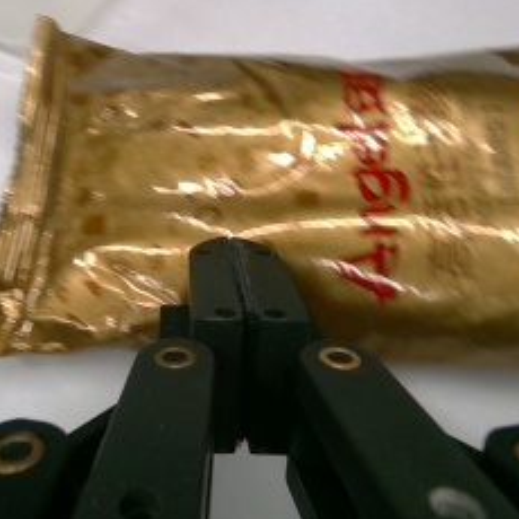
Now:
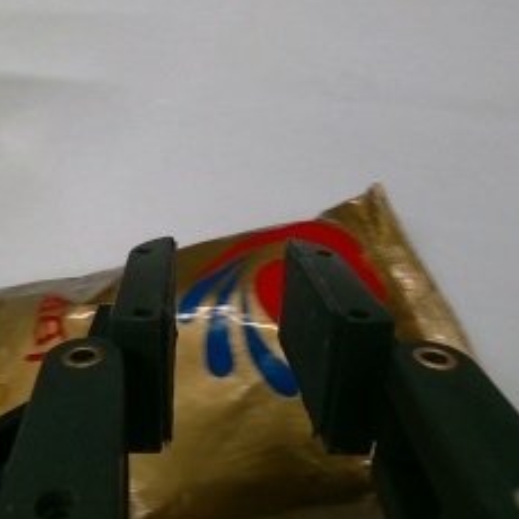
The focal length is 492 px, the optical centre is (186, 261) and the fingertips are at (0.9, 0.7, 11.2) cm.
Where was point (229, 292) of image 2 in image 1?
out of view
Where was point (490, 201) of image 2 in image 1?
out of view
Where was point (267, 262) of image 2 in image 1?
out of view
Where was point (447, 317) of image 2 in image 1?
out of view
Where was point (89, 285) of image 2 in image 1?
[396, 67]
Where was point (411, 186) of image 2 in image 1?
out of view
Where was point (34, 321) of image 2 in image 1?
[341, 88]
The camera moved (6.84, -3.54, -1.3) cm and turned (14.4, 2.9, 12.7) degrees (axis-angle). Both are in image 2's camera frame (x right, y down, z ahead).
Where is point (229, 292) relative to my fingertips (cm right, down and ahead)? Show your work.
In image 1: out of view, so can't triangulate
Estimated depth ≈ 13.4 cm
Right of the camera = (x − centre x) × depth / focal length = (229 − 186) × 13.4 / 492 = 1.2 cm
Down from the camera = (y − centre y) × depth / focal length = (292 − 261) × 13.4 / 492 = 0.8 cm
From the fingertips = (right, down, depth) − fingertips = (1.2, 0.8, 13.4) − (0.9, 0.7, 11.2) = (0.3, 0.1, 2.2) cm
If I closed now, would that point be between the fingertips? no
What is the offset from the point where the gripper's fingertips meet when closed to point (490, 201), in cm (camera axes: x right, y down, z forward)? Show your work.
In image 1: out of view, so can't triangulate
Estimated depth ≈ 17.8 cm
Right of the camera = (x − centre x) × depth / focal length = (490 − 186) × 17.8 / 492 = 11.0 cm
Down from the camera = (y − centre y) × depth / focal length = (201 − 261) × 17.8 / 492 = -2.2 cm
From the fingertips = (right, down, depth) − fingertips = (11.0, -2.2, 17.8) − (0.9, 0.7, 11.2) = (10.1, -2.9, 6.6) cm
If I closed now, would that point be between the fingertips? no
